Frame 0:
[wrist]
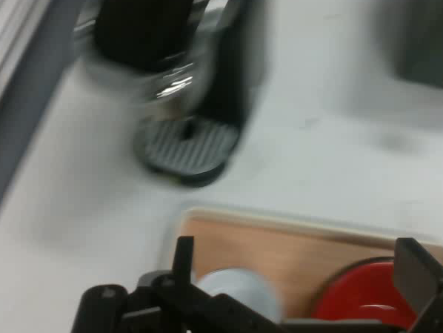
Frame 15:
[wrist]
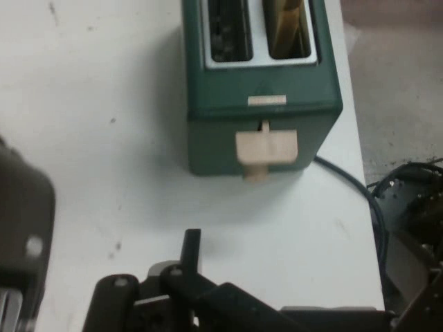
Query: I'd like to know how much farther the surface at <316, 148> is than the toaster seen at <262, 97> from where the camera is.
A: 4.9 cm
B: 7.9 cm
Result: B
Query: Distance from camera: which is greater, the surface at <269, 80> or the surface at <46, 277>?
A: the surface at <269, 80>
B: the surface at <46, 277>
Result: B
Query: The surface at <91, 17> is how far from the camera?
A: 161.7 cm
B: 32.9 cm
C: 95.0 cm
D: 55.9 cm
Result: D
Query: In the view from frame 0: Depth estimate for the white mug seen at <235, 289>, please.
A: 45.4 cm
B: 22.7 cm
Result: A
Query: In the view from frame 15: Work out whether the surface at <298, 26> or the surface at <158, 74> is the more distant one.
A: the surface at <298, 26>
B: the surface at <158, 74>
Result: B
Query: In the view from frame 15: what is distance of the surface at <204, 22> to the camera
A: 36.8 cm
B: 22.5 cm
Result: A
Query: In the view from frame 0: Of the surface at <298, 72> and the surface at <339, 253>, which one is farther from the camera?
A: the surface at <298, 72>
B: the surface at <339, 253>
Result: A
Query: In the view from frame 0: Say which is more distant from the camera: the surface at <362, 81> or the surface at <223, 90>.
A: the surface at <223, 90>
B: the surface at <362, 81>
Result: B
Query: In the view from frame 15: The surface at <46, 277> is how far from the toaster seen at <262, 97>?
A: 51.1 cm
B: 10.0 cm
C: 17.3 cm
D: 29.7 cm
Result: D
